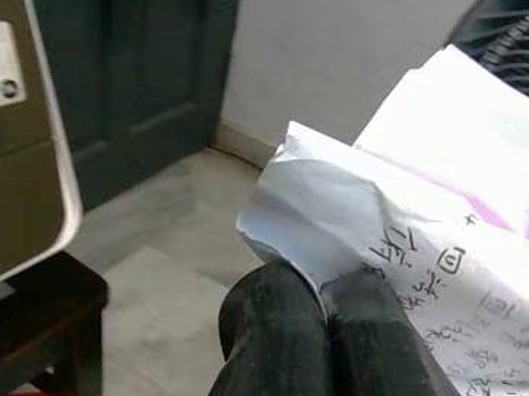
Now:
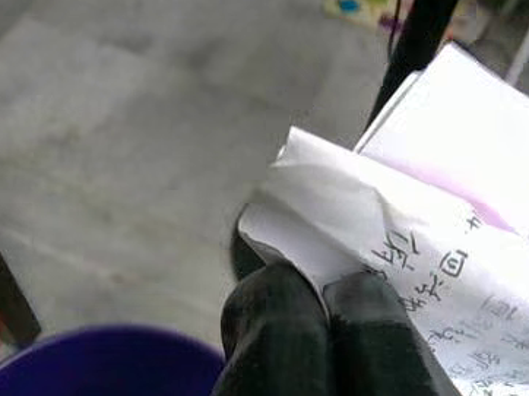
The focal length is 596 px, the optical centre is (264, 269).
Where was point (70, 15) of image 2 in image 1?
[182, 249]
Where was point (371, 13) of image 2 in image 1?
hidden
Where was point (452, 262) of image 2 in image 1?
moved
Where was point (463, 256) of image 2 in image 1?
moved
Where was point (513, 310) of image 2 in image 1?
moved
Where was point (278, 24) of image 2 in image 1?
hidden
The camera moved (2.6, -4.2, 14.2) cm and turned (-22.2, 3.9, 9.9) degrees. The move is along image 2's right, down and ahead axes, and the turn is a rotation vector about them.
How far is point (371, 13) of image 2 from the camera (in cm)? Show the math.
Match in image 1: hidden, so can't triangulate
Estimated depth ≈ 109.9 cm
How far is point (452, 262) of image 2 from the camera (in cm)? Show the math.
Match in image 1: it moved, so can't triangulate
Estimated depth ≈ 9.2 cm
